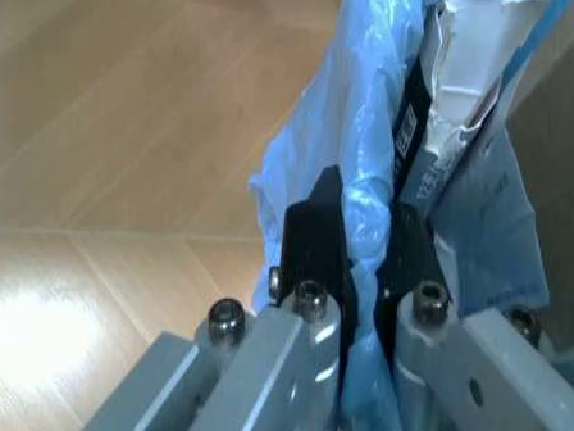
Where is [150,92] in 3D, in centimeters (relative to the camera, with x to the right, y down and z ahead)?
(-29.0, -19.7, 90.3)

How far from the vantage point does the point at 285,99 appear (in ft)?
3.224

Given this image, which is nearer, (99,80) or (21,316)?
(21,316)

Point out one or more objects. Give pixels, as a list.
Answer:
- blue bag (367, 101)

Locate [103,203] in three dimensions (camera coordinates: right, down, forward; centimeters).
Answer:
(-35.9, -1.9, 83.9)

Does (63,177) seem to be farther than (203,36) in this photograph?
No

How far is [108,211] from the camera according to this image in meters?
0.839

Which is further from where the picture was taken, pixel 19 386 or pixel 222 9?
pixel 222 9

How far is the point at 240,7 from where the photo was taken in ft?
3.279

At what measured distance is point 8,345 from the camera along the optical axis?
0.755m

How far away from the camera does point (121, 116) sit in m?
0.878

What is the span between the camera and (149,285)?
0.835 meters

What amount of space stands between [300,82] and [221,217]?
1.001ft

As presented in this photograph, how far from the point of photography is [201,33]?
0.961 m

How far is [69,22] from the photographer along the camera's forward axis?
2.898 feet

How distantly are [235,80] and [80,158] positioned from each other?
13.63 inches

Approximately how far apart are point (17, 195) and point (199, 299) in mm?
364

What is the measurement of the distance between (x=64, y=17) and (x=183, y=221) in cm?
40.6
